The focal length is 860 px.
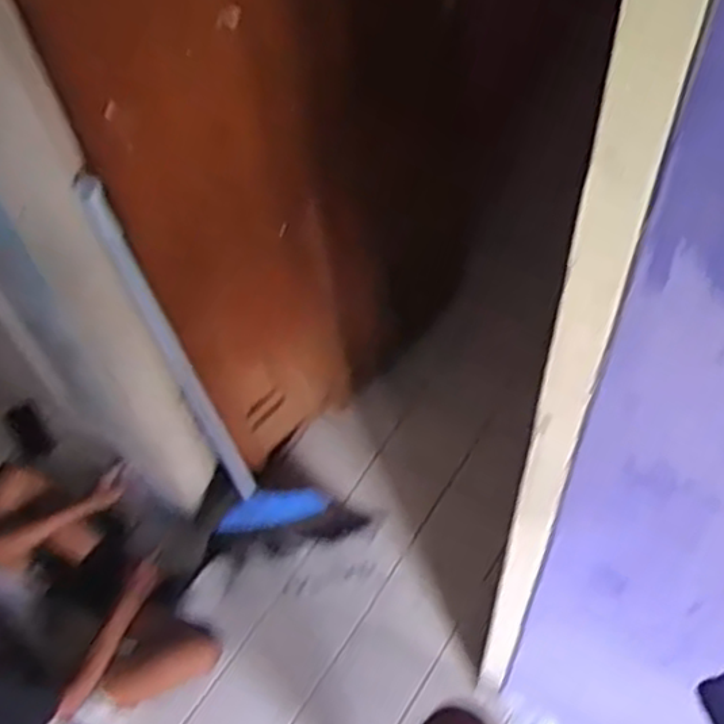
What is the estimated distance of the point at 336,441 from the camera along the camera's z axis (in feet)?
7.26

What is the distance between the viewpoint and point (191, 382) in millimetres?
1942

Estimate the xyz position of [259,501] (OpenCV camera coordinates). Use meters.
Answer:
(-0.253, 0.354, 2.142)

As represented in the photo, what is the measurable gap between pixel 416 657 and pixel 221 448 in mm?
671

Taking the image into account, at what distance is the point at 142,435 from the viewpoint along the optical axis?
6.671 ft

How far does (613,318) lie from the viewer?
749 millimetres

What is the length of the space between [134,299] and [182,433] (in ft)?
1.42

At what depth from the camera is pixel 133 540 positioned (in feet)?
7.07

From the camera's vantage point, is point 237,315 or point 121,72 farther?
point 237,315

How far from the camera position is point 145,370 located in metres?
1.90

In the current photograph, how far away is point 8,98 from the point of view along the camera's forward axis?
129.8 cm

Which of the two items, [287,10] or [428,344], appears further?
[428,344]

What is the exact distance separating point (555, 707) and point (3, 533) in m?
1.34

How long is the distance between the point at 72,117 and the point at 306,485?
3.662 ft

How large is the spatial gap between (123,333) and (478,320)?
0.87 meters

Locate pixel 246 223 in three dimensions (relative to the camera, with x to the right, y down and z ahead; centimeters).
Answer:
(-21.9, -25.6, 175.9)

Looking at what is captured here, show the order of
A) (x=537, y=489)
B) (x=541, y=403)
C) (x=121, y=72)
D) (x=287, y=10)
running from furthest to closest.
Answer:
(x=287, y=10), (x=121, y=72), (x=537, y=489), (x=541, y=403)

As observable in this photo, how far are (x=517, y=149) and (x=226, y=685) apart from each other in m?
1.41

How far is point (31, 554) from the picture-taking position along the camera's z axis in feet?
6.84

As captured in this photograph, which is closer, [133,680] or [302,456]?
[133,680]

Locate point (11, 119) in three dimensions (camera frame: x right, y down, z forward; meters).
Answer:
(-0.494, -0.333, 1.340)

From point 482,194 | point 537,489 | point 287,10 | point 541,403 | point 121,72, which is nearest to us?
point 541,403

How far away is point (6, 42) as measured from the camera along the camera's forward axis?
1.20 m
